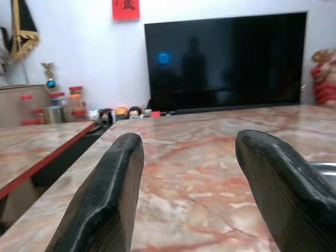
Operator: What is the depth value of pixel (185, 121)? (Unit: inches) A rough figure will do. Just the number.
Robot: 31
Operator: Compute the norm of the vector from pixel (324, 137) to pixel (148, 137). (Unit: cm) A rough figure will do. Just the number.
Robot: 45
